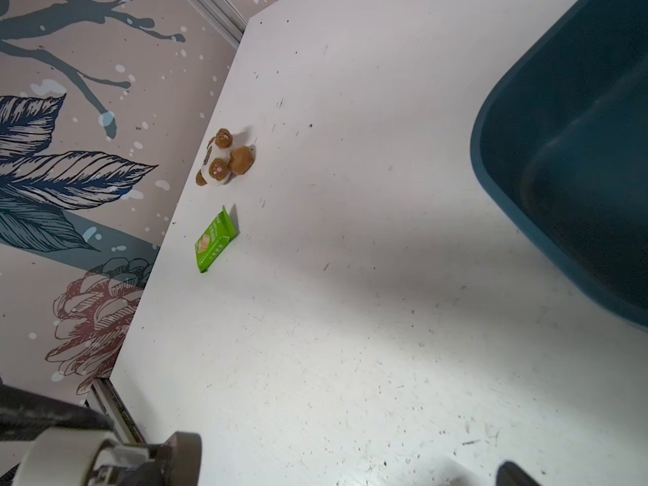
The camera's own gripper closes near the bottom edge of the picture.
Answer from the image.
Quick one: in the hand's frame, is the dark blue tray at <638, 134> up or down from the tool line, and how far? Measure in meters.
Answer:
Up by 0.076 meters
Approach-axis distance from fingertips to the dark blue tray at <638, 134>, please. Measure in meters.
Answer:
0.147 meters
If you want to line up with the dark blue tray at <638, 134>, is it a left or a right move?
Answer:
Right
